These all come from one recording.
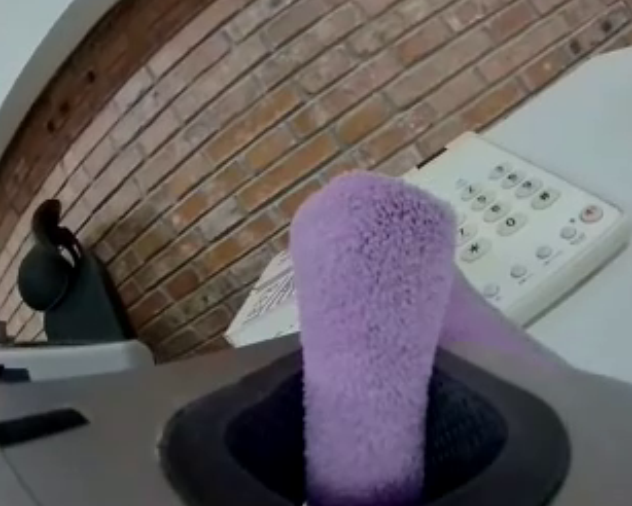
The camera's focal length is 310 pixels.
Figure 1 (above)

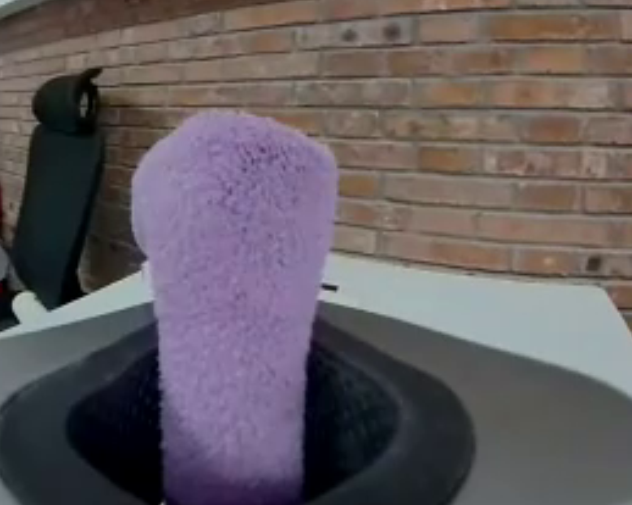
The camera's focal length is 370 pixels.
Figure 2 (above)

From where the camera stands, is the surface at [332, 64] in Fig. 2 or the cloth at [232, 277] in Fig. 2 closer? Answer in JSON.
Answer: {"answer": "cloth at [232, 277] in Fig. 2"}
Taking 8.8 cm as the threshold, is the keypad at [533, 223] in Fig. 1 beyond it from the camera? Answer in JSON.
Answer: {"answer": true}
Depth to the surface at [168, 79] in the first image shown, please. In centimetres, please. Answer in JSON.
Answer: {"answer_cm": 57.4}
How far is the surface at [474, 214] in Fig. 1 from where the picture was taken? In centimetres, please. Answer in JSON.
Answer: {"answer_cm": 20.3}
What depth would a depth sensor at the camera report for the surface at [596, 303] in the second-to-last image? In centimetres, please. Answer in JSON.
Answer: {"answer_cm": 12.7}
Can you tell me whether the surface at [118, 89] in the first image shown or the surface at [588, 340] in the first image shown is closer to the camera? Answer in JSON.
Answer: {"answer": "surface at [588, 340] in the first image shown"}
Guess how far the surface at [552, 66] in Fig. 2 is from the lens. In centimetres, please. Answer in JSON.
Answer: {"answer_cm": 54.9}
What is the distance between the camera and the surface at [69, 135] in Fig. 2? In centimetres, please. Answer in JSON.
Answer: {"answer_cm": 77.9}
